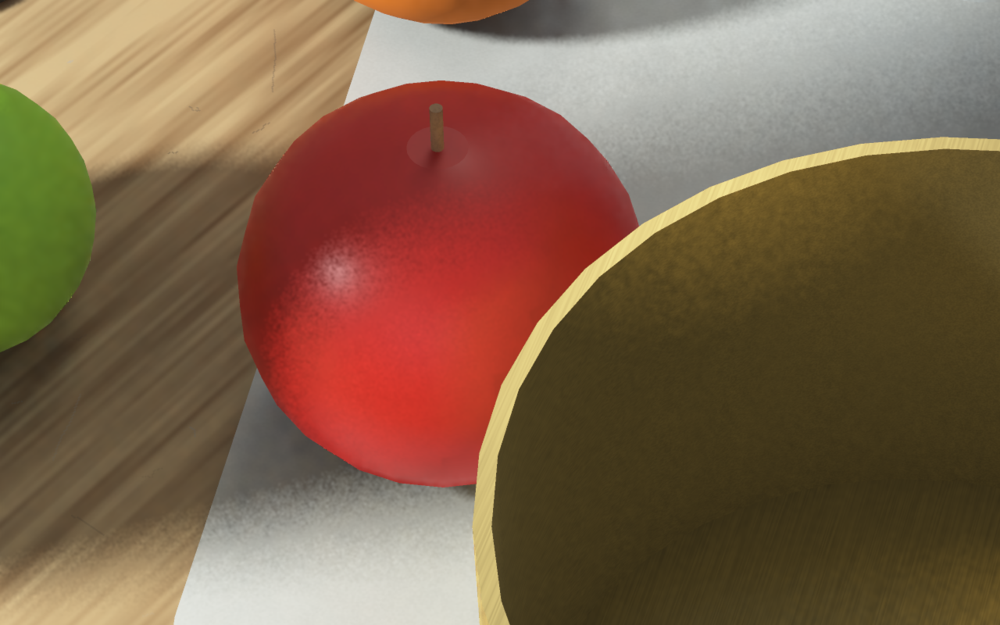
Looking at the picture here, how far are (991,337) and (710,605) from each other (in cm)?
7.5

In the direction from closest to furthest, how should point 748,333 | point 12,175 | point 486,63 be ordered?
1. point 748,333
2. point 12,175
3. point 486,63

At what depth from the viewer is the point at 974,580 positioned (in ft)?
1.658

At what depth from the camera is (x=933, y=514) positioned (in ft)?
1.695

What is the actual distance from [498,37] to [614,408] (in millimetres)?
176

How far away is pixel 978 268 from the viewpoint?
478 mm

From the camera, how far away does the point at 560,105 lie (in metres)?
0.604

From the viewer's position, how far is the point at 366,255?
0.477 m

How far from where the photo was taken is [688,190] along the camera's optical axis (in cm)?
58.4

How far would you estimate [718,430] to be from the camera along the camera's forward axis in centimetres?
49.6

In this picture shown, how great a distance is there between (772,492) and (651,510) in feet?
0.104

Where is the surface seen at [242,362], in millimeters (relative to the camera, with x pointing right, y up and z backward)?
(-55, -11, -552)

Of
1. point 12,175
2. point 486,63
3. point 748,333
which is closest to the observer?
point 748,333

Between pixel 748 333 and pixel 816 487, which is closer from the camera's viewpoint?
pixel 748 333

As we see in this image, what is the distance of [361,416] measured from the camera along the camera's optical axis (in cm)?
48.6

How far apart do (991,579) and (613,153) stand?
0.143 metres

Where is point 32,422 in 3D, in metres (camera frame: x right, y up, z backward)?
(-0.098, -0.023, -0.541)

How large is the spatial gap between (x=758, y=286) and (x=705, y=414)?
0.032 m

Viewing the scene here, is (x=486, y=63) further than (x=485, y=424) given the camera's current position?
Yes

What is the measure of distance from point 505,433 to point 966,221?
0.107 meters

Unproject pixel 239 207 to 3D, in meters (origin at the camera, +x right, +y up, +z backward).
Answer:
(-0.059, 0.024, -0.583)

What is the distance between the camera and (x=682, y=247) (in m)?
0.452
